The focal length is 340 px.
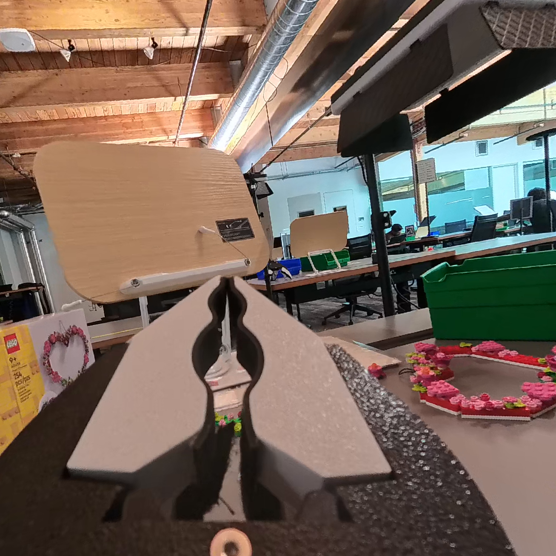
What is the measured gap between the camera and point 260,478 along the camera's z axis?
0.071 metres

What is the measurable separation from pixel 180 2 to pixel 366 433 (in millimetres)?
4112

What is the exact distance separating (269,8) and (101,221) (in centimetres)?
387.4

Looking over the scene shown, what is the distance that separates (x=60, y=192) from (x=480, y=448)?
0.529 m

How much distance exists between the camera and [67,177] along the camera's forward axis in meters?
0.441

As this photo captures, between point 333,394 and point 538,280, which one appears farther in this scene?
point 538,280

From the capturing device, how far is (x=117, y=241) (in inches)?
17.77

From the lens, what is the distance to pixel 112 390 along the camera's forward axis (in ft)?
0.240

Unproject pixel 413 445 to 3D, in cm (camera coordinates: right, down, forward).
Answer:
(2.6, 3.4, 7.1)

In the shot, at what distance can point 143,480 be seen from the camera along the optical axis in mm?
56

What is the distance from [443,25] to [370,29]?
9.437 ft

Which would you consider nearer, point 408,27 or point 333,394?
point 333,394

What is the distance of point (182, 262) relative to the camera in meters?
0.505

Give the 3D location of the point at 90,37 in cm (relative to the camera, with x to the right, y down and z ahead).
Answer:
(-168.8, -208.7, 303.0)

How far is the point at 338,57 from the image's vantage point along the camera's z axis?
331.6 cm

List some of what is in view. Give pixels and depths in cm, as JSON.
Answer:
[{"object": "heart-shaped flower build", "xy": [512, 380], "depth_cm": 40.0}, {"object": "grey table", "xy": [526, 524], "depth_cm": 20.5}]

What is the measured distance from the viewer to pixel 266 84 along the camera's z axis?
4.195 metres
